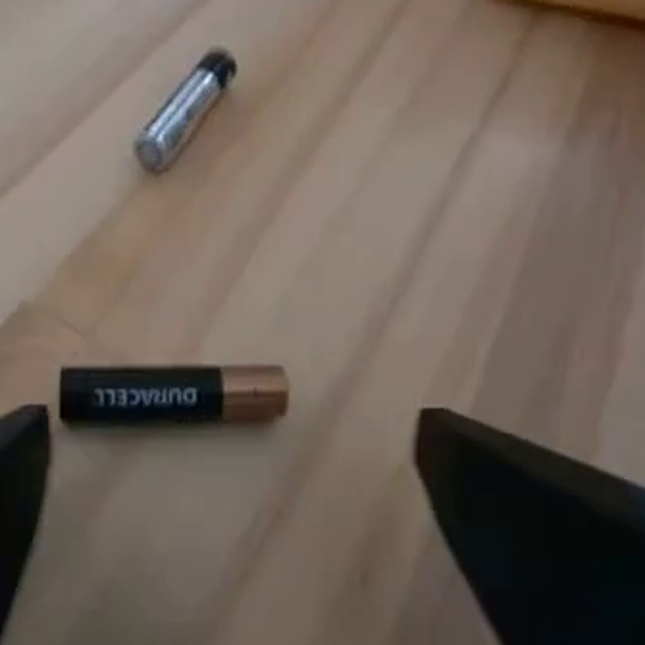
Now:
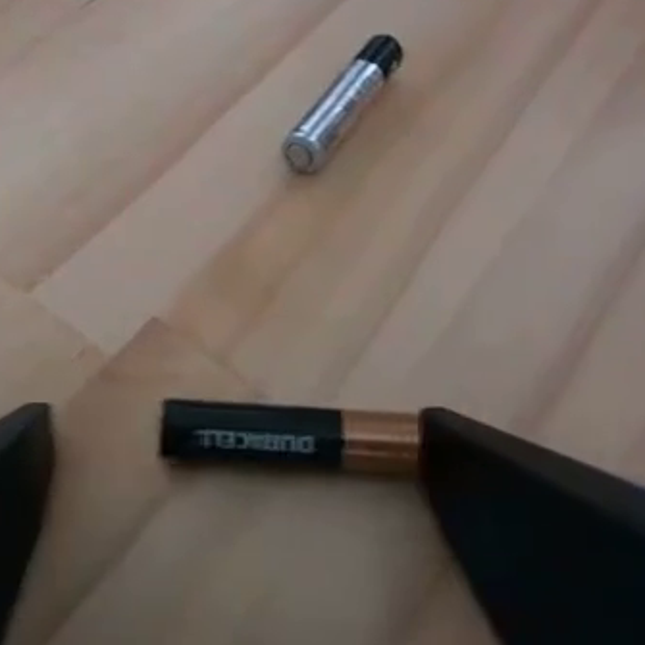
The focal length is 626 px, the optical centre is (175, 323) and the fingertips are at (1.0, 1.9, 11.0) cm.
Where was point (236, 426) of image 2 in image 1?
[127, 385]
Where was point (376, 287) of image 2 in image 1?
[223, 264]
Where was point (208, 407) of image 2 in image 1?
[98, 372]
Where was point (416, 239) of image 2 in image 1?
[255, 222]
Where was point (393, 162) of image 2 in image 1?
[232, 158]
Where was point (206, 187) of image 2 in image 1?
[67, 186]
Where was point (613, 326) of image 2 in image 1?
[418, 285]
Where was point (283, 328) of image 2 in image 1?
[145, 303]
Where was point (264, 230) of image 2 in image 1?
[121, 221]
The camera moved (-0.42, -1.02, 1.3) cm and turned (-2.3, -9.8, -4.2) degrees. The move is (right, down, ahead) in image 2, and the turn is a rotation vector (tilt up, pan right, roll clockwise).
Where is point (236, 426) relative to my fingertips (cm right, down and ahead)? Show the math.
In image 1: (127, 385)
Lens distortion: small
Without the rotation = (127, 385) rotated by (2.3, 9.8, 4.2) degrees = (231, 360)
Shift in y = 360 - 426 = -66 px
Pixels from centre = 360 - 323 = 37 px
Depth = (focal length * move down - pixels from centre * move ahead) / shift = (626 * (-1.02) - 37 * 1.3) / (-66) = (-638.52 - 48.1) / (-66) = -686.62 / (-66) = 10.4 cm
Right of the camera = (x - centre x) * depth / focal length = (236 - 175) * 10.4 / 626 = 1.0 cm
Down from the camera = (y - centre y) * depth / focal length = (426 - 323) * 10.4 / 626 = 1.7 cm
Offset = (right, down, depth) - fingertips = (1.0, 1.7, 10.4) - (1.0, 1.9, 11.0) = (0.0, -0.2, -0.6) cm
Between the fingers? yes
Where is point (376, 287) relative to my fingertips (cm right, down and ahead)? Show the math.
In image 1: (223, 264)
Lens distortion: small
Without the rotation = (223, 264) rotated by (2.3, 9.8, 4.2) degrees = (339, 244)
Shift in y = 244 - 287 = -43 px
Pixels from centre = 244 - 323 = -79 px
Depth = (focal length * move down - pixels from centre * move ahead) / shift = (626 * (-1.02) - (-79) * 1.3) / (-43) = (-638.52 - (-102.7)) / (-43) = -535.82 / (-43) = 12.5 cm
Right of the camera = (x - centre x) * depth / focal length = (376 - 175) * 12.5 / 626 = 4.0 cm
Down from the camera = (y - centre y) * depth / focal length = (287 - 323) * 12.5 / 626 = -0.7 cm
Offset = (right, down, depth) - fingertips = (4.0, -0.7, 12.5) - (1.0, 1.9, 11.0) = (3.0, -2.6, 1.5) cm
Between the fingers? no
